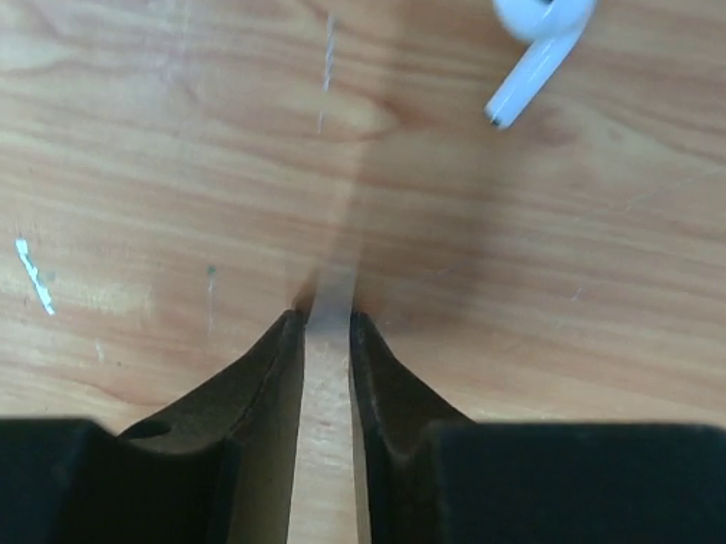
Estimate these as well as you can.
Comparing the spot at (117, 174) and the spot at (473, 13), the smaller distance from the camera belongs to the spot at (473, 13).
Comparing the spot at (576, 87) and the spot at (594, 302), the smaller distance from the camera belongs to the spot at (576, 87).
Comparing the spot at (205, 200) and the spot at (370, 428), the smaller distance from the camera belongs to the spot at (370, 428).
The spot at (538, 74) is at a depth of ten centimetres.
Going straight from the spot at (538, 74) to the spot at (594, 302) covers six centimetres.
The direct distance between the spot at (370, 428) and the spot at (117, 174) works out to nine centimetres.
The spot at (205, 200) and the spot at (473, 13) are seven centimetres apart.
